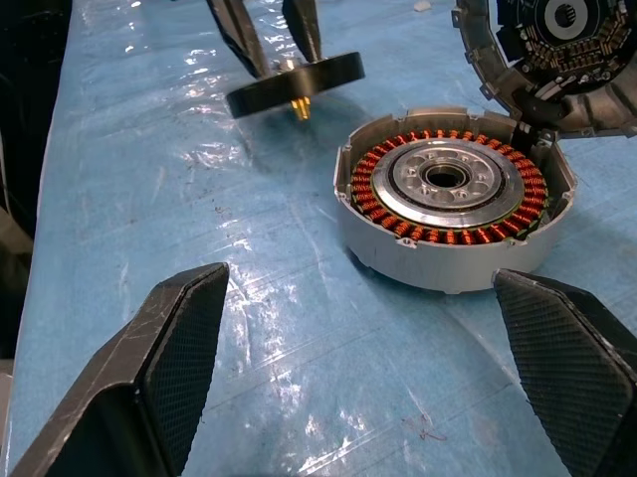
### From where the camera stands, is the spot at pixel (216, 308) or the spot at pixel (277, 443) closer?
spot at pixel (216, 308)

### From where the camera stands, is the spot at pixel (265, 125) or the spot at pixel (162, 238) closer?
spot at pixel (162, 238)

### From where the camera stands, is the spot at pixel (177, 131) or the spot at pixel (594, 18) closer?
spot at pixel (594, 18)

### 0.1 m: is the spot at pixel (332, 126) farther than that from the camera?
Yep.

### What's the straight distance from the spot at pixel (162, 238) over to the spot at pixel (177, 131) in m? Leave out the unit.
0.110

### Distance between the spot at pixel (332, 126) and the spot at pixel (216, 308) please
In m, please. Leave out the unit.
0.191

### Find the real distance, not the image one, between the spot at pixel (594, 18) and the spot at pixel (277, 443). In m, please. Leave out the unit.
0.172

